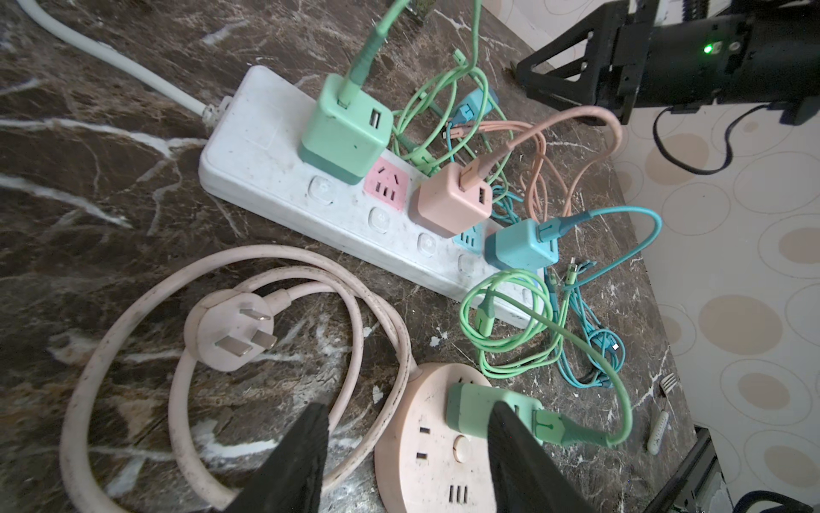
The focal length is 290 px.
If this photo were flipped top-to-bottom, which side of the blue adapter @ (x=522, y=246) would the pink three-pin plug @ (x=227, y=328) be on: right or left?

left

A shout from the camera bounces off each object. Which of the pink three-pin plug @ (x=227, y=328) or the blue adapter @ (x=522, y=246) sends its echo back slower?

the blue adapter

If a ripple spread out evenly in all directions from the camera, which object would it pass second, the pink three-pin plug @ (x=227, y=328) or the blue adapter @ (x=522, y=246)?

the blue adapter

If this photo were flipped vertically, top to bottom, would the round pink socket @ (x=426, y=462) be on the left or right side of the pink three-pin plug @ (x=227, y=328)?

right

